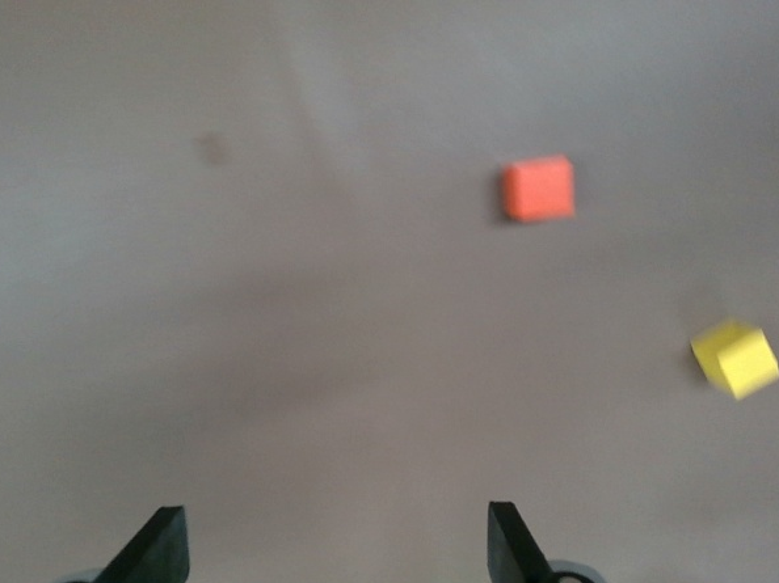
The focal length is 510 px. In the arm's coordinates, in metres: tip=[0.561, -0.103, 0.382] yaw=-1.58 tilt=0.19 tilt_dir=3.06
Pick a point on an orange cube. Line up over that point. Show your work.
Orange cube: at (535, 184)
Where the gripper would land: (366, 279)
Offset right in the picture ~ 0.157 m
Offset up in the picture ~ 0.094 m
Picture right, in the arm's axes = (cos(yaw), sin(yaw)) = (cos(-1.58), sin(-1.58)) = (-0.009, -1.000)
Picture up, in the arm's axes = (-sin(yaw), cos(yaw)) = (1.000, -0.009)
Move = offset right * picture right + offset up * picture up = 0.157 * (-0.009, -1.000) + 0.094 * (1.000, -0.009) = (0.093, -0.158) m
Target = tip + move = (0.561, -0.103) + (0.093, -0.158) = (0.654, -0.261) m
Distance to move = sqrt(0.093**2 + (-0.158)**2) = 0.183 m
Lined up to begin with (within 0.02 m)? 0.183 >= 0.02, so no
